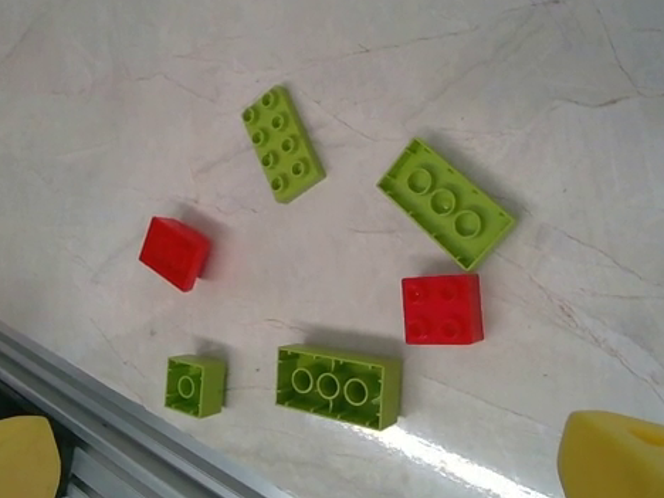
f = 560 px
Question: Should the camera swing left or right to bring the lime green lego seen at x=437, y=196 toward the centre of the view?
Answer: Right

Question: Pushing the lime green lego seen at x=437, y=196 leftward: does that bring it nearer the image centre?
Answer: Yes

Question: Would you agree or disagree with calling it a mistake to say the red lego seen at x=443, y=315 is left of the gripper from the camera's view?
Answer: Agree

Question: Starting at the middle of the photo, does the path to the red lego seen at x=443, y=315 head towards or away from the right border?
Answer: Towards

